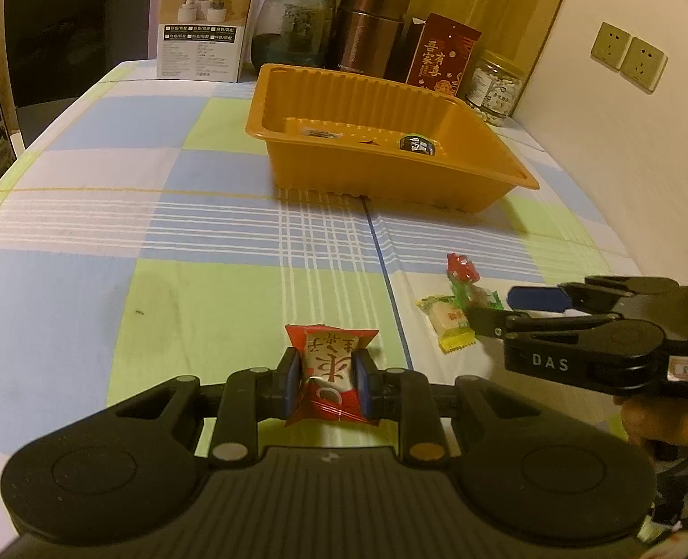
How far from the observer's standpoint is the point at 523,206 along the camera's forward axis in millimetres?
378

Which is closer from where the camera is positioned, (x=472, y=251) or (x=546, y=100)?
(x=472, y=251)

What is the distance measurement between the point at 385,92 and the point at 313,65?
0.506ft

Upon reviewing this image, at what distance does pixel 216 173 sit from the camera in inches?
10.76

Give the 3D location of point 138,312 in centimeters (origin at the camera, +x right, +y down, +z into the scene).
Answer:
(-12.2, 2.0, 17.3)

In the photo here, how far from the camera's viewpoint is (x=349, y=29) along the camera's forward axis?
41.9 cm

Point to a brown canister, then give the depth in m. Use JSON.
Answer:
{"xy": [369, 34], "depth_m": 0.421}

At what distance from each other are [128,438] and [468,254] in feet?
0.93

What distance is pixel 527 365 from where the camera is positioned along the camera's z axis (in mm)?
148

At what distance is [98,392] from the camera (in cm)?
13.6

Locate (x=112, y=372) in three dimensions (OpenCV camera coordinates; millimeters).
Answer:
(-125, 51, 146)

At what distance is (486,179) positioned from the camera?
273 millimetres

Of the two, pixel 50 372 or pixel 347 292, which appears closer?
pixel 50 372

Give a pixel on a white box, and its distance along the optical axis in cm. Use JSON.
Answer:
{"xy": [201, 34], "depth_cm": 35.1}

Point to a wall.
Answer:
(608,138)

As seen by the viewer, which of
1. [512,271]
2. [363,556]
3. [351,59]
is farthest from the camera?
[351,59]

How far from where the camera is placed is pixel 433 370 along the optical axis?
0.664 ft

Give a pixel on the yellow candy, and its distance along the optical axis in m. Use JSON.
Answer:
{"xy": [448, 320], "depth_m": 0.217}

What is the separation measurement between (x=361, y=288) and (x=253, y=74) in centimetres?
43.7

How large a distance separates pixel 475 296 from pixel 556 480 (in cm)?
19.4

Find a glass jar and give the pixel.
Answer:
[292, 27]

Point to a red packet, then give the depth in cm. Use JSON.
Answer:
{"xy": [441, 53], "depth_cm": 46.2}

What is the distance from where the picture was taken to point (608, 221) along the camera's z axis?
17.79 inches
